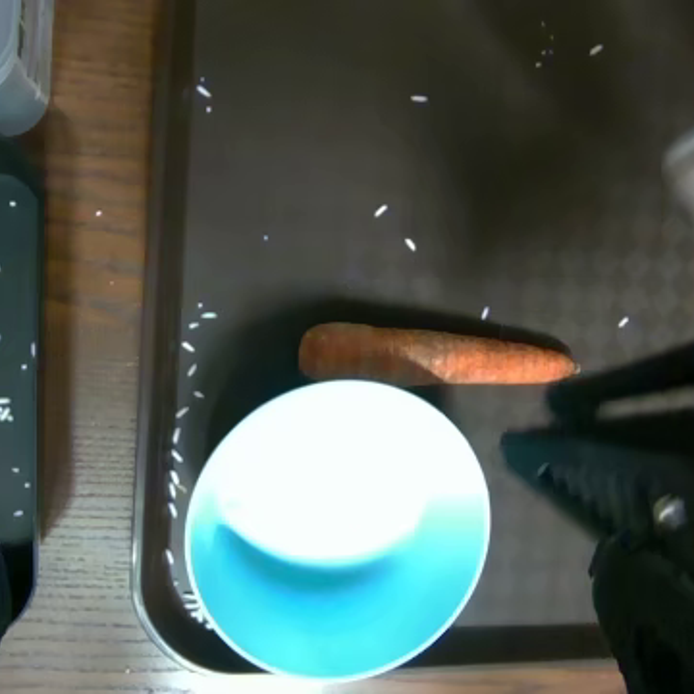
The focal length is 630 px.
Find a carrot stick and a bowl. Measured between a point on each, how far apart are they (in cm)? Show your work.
Carrot stick: pixel (400, 357), depth ≈ 28.0 cm
Bowl: pixel (336, 527), depth ≈ 28.4 cm
Difference in the image plane ≈ 8.2 cm
Depth difference = 28.4 - 28.0 = 0.4 cm
Total distance = √(difference in the image plane² + depth difference²) = √(8.2² + 0.4²) = 8.2 cm
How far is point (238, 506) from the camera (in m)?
0.27
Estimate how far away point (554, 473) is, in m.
0.18
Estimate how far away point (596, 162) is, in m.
0.29
